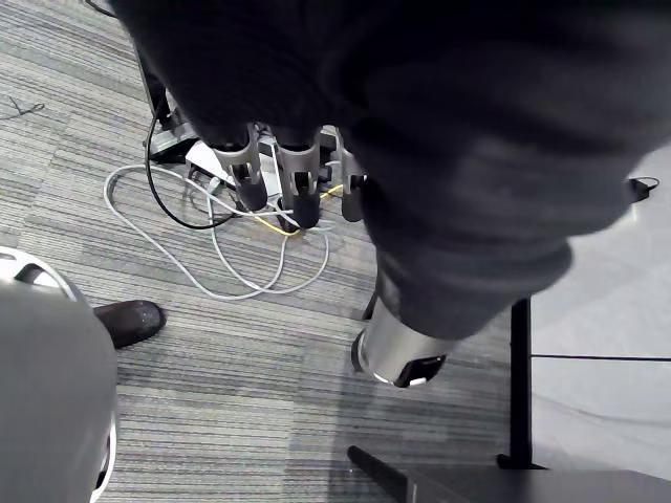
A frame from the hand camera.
### How far off is the point at (468, 406) from whoever took this picture? Report lengths in centimetres.
77.5 cm

### How far off is the point at (165, 260) from whoever took this picture? Report lengths in centimetres.
59.0 cm

### How far off is the point at (451, 357) from whoever took this picture? Report lengths in centimetres.
78.6 cm

### How far off is the point at (522, 186) from whoever took this picture? Report lengths in centimetres.
4.5 cm

### How far off is the point at (104, 112) from whoever took this picture? Report lengths in centimetres.
60.6 cm

### How far off is the point at (136, 309) from whoever took this picture? Report lengths in centimetres.
52.3 cm

